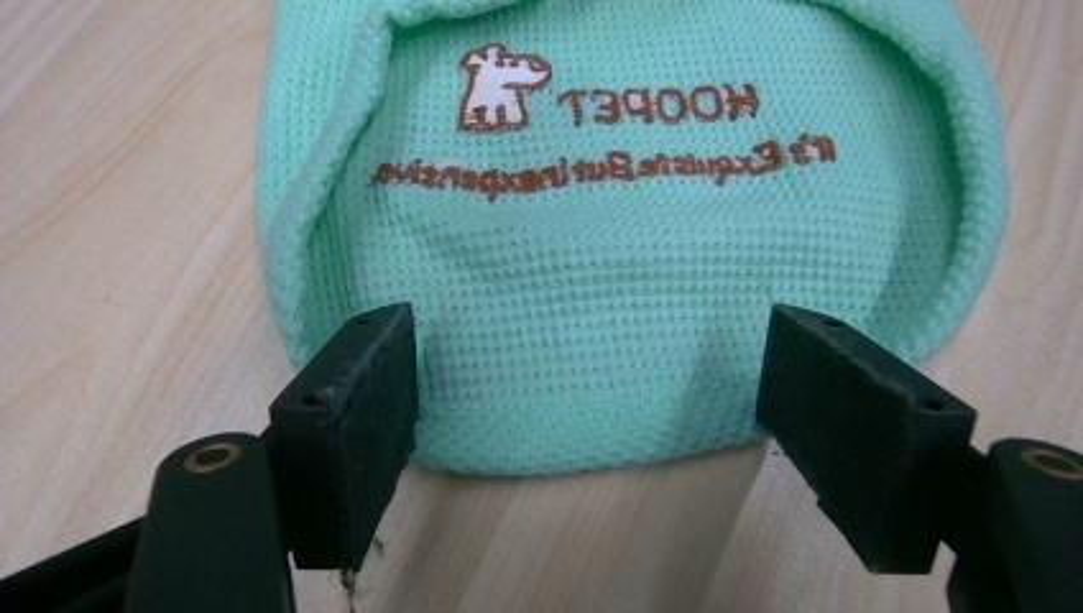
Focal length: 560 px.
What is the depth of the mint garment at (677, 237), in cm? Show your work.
Actual size ≈ 14.3 cm
Endpoints: (261, 237), (999, 237)
Apparent size = 999 - 261 = 738 px
Depth = focal length · actual size / apparent size = 560 · 14.3 / 738 = 10.9 cm
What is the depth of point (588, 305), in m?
0.10
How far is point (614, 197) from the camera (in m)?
0.10
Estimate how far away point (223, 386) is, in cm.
11.1
